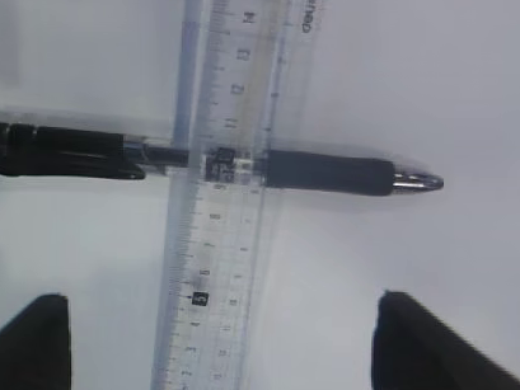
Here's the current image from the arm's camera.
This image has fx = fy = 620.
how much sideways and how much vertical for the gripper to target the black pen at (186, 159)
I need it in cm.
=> 1.0 cm left, then 1.0 cm up
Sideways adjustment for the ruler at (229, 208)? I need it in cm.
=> 0.3 cm right
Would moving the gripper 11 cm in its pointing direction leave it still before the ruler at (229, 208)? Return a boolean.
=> false
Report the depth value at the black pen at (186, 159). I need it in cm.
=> about 18.7 cm
